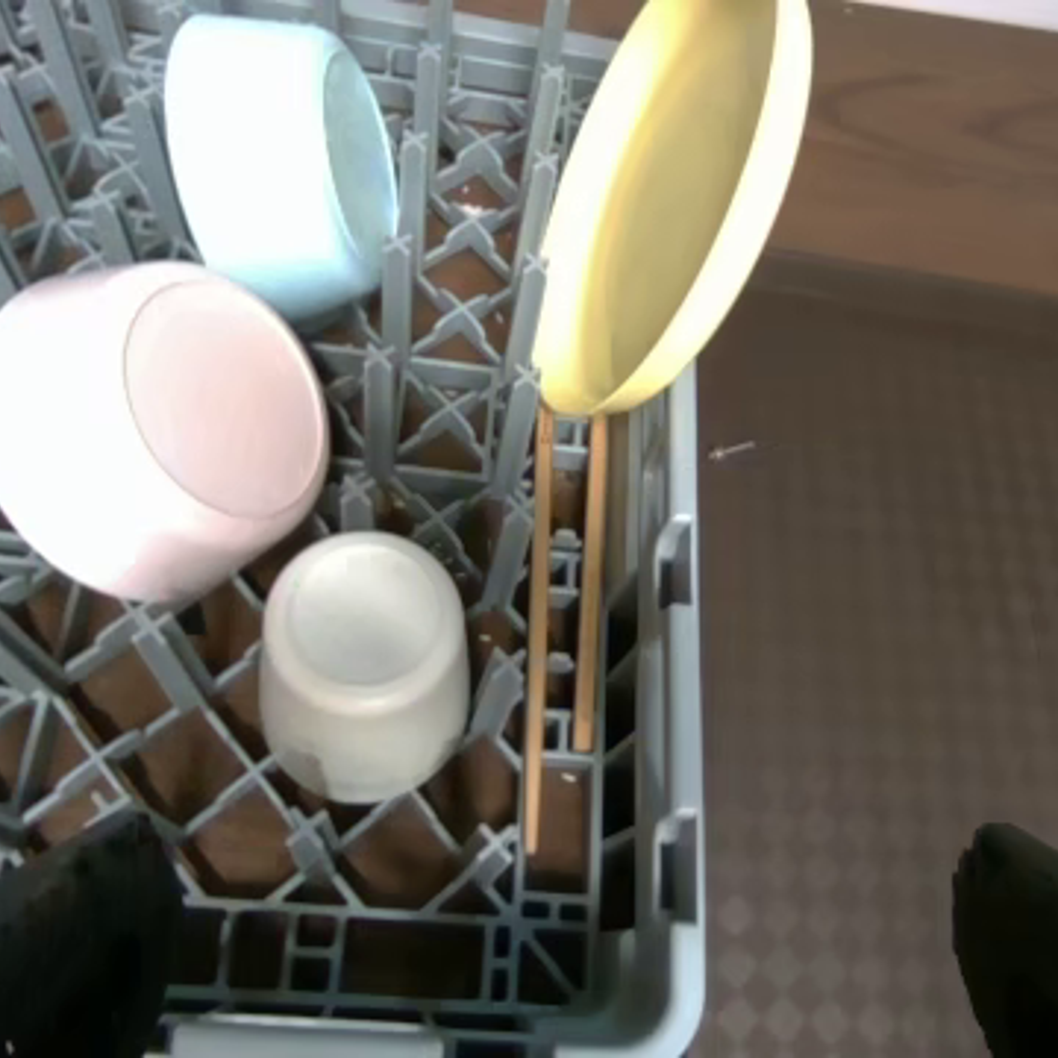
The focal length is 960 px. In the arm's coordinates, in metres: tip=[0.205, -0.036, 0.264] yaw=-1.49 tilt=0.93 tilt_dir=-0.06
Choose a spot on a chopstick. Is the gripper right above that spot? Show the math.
Chopstick: pixel (589, 598)
Going straight down, the gripper lands at: (420, 967)
Error right in the image ≈ 0.057 m
Error up in the image ≈ 0.136 m
Image right, in the arm's axes = (cos(yaw), sin(yaw)) = (cos(-1.49), sin(-1.49)) = (0.081, -0.997)
Image up, in the arm's axes = (-sin(yaw), cos(yaw)) = (0.997, 0.081)
Move = error right * image right + error up * image up = 0.057 * (0.081, -0.997) + 0.136 * (0.997, 0.081) = (0.140, -0.046) m
Goal = tip + move = (0.205, -0.036) + (0.140, -0.046) = (0.345, -0.082) m
Length of the move = sqrt(0.140^2 + (-0.046)^2) = 0.147 m
Lined up (within 0.02 m)? 0.147 >= 0.02, so no
